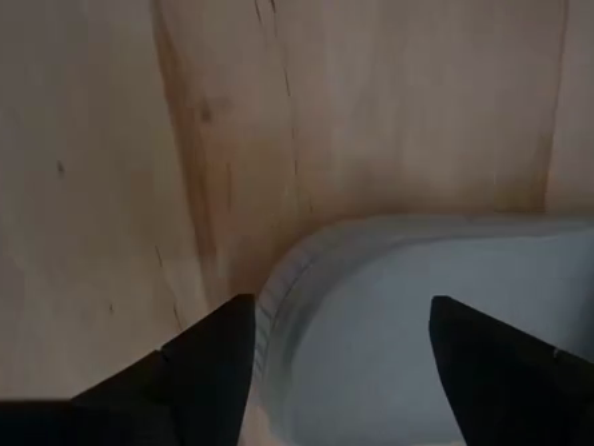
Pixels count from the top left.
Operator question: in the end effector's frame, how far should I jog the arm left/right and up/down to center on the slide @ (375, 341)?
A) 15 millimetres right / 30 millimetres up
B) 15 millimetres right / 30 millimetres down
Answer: B
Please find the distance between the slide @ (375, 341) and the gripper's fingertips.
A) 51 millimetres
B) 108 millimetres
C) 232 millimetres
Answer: A
